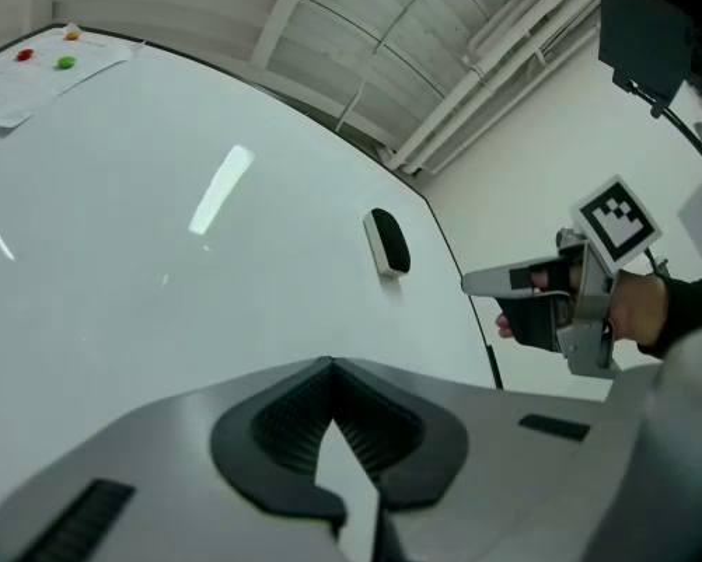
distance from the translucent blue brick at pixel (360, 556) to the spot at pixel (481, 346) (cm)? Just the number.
Not in view.
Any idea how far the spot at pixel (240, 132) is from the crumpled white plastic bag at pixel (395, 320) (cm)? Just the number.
Crumpled white plastic bag not found.
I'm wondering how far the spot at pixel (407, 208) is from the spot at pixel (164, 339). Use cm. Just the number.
58.8
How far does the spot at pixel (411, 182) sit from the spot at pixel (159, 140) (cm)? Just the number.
196.5
